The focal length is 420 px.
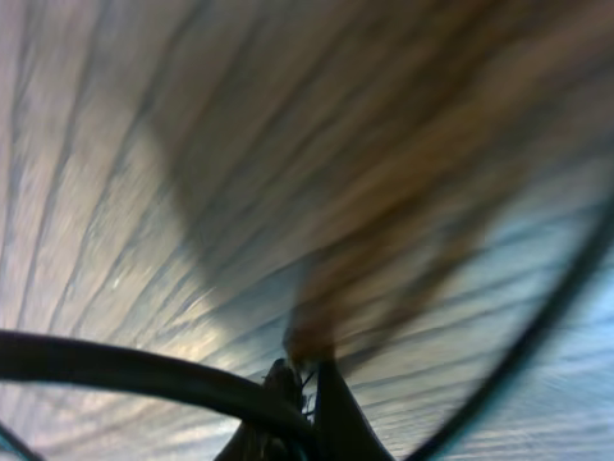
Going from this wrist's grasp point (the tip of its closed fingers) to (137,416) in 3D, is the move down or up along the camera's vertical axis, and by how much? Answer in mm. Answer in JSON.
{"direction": "down", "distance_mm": 32}

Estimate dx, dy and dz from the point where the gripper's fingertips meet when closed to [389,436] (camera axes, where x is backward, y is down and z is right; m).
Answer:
(-0.015, 0.020, 0.020)

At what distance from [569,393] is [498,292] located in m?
0.03

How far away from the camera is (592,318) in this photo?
6.5 centimetres

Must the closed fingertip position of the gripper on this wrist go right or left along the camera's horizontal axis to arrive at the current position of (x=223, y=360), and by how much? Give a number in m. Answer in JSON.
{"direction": "left", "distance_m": 0.024}

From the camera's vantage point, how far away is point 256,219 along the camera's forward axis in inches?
2.83

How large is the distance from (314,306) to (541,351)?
0.04 m

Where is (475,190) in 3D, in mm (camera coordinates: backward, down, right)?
(-57, -6, 23)

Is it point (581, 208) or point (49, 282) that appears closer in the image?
point (581, 208)

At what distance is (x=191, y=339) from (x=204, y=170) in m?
0.05

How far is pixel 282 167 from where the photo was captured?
0.06 metres

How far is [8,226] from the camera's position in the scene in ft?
0.31

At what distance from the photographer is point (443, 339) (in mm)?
79

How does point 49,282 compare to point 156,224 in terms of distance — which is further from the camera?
point 49,282

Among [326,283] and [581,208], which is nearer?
[581,208]

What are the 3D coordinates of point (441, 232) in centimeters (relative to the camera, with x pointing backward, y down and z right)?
(-6.3, 0.0, 2.1)

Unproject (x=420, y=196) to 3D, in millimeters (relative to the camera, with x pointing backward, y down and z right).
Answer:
(-60, -5, 16)

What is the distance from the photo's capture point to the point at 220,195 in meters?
0.07

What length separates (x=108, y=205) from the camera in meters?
0.08

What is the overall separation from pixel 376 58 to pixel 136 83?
3.5 centimetres

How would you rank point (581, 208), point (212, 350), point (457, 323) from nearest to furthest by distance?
1. point (581, 208)
2. point (457, 323)
3. point (212, 350)

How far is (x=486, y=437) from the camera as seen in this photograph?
9.7 centimetres

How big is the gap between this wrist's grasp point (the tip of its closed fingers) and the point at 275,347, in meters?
0.01

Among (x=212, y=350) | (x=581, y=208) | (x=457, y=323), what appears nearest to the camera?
(x=581, y=208)

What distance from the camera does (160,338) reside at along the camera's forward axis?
10.9cm
